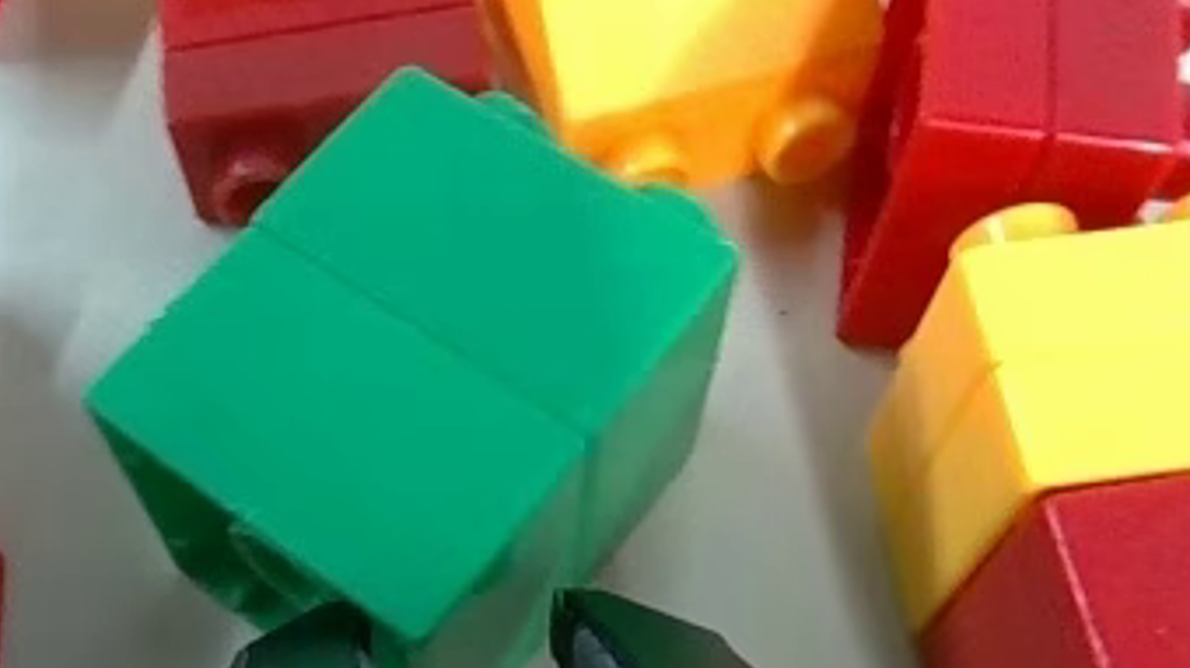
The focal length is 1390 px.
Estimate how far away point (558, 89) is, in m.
0.128
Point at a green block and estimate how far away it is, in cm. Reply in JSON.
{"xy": [411, 407], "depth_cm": 9.9}
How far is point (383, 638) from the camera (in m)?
0.095
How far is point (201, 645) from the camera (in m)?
0.124
